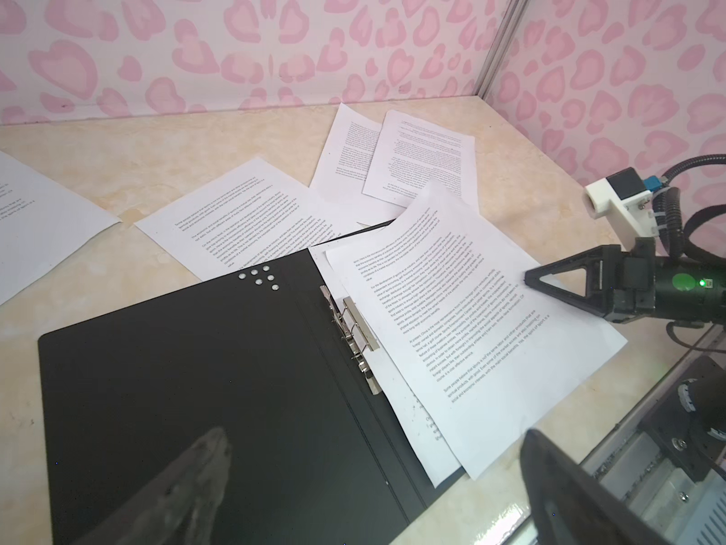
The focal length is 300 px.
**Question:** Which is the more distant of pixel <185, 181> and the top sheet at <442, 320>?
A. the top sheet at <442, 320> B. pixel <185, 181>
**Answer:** B

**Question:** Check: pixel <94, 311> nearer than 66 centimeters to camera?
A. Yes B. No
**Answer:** A

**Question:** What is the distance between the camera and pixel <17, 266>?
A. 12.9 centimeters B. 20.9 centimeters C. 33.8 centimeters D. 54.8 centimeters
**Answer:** C

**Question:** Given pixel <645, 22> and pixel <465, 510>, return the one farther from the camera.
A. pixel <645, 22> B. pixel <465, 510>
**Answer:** A

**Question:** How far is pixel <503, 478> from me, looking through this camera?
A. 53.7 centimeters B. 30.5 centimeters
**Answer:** B

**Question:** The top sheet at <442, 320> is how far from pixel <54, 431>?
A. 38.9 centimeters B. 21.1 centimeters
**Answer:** A

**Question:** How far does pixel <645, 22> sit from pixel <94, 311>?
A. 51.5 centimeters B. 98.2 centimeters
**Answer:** B

